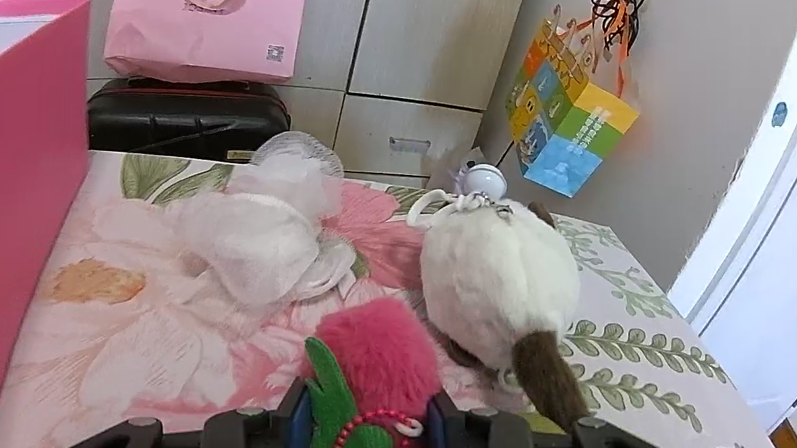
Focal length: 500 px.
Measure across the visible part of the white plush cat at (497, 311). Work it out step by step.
Real size ≈ 6.8 cm
Endpoints: (432, 325), (579, 294)
Apparent size = sqrt((579 - 432)^2 + (325 - 294)^2) = 150 px
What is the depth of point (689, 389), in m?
0.249
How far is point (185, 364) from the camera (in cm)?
18.4
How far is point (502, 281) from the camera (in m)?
0.190
